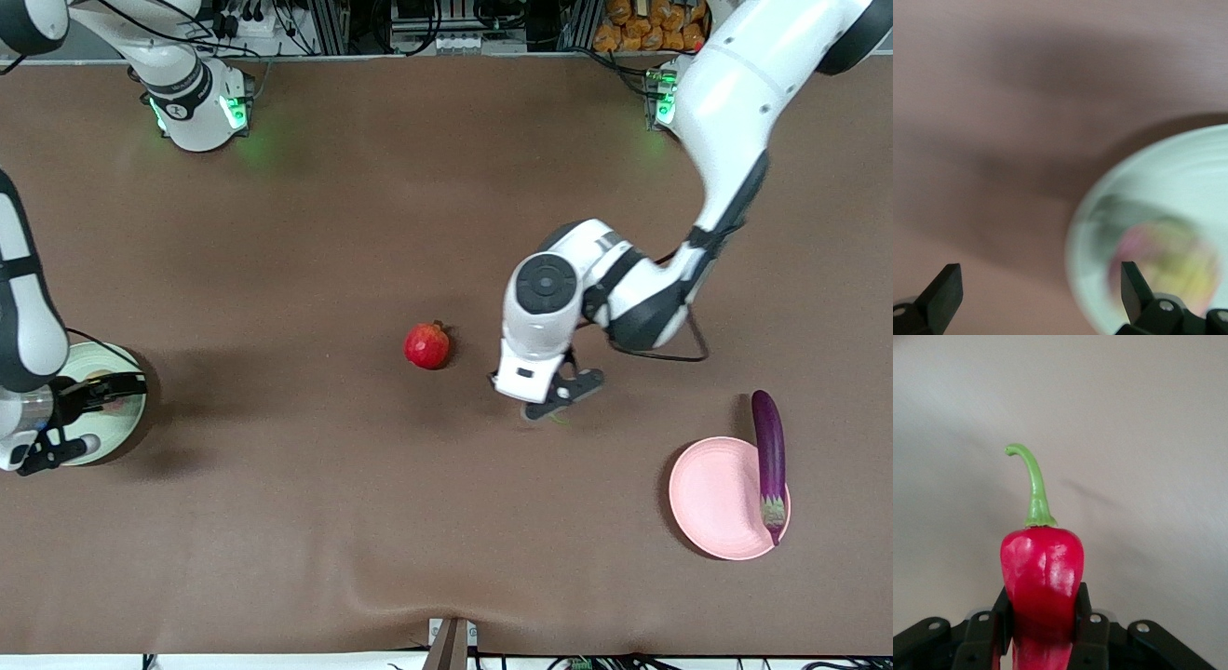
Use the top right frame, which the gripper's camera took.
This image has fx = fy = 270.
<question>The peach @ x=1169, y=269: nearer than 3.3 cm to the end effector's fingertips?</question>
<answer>no</answer>
